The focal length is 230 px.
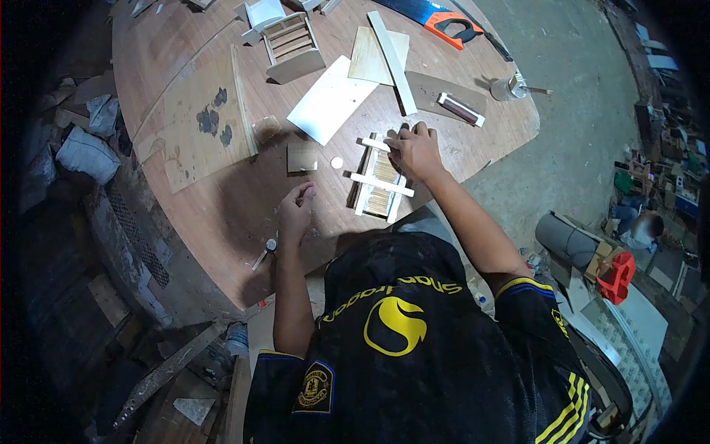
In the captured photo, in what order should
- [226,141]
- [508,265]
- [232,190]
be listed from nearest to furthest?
[508,265] < [226,141] < [232,190]

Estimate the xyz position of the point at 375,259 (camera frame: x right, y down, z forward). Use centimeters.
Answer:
(1.5, 5.9, 44.5)

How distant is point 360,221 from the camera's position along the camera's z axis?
606 mm

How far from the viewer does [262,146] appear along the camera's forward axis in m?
0.52

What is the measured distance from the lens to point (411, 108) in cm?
47.5

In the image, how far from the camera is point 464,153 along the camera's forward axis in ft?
1.81

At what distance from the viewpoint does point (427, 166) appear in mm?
414

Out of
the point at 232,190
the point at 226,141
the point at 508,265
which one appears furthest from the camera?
the point at 232,190

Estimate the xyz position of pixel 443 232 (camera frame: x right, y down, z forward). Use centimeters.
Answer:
(22.0, 0.8, 63.8)

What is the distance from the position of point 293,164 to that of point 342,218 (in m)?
0.19

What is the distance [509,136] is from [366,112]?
1.392 feet

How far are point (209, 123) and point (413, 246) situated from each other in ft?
2.10

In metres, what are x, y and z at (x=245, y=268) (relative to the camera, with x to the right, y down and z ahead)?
(-0.384, 0.122, 0.638)

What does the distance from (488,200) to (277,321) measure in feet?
4.83

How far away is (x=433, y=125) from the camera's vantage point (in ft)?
1.72

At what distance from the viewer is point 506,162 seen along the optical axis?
4.287 ft

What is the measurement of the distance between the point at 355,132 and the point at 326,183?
0.15 meters

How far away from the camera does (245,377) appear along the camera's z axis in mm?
1631

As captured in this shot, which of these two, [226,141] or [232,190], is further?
[232,190]

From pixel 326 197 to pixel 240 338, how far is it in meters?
1.61

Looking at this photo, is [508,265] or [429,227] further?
[429,227]

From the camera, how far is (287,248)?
41.6 cm
